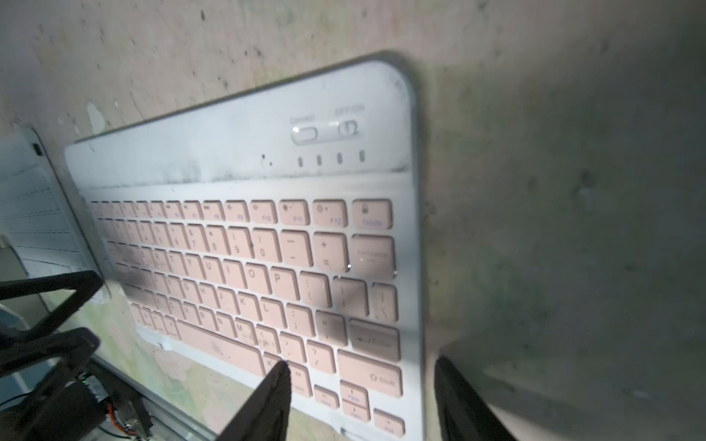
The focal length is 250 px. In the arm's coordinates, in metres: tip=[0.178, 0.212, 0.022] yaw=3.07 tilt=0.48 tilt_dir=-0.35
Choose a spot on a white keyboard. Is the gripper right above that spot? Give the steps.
White keyboard: pixel (251, 199)
Spot straight below the gripper: (370, 347)
Offset right in the picture ~ -0.057 m
Offset up in the picture ~ 0.054 m
Picture right, in the arm's axes = (cos(yaw), sin(yaw)) = (cos(3.07), sin(3.07)) = (-0.997, 0.072)
Picture up, in the arm's axes = (-sin(yaw), cos(yaw)) = (-0.072, -0.997)
Move = offset right * picture right + offset up * picture up = -0.057 * (-0.997, 0.072) + 0.054 * (-0.072, -0.997) = (0.053, -0.058) m
New position = tip + move = (0.178, 0.212) + (0.053, -0.058) = (0.231, 0.154) m
Distance to move = sqrt(0.053**2 + (-0.058)**2) = 0.079 m
Lined up (within 0.02 m)? 0.079 >= 0.02, so no
